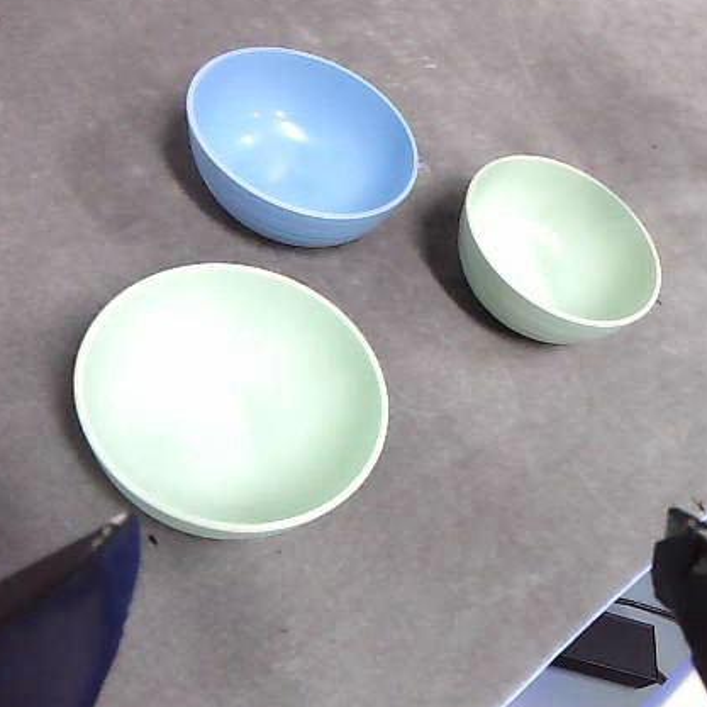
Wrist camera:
- If this photo were cut into a left photo and a right photo, which one, left or right, would the pale green bowl @ (229, 394) mostly fit into?
- Left
- Measuring sideways from the pale green bowl @ (229, 394), which edge of the frame, right or left, could a ruler reach only in the longest distance?
- Right
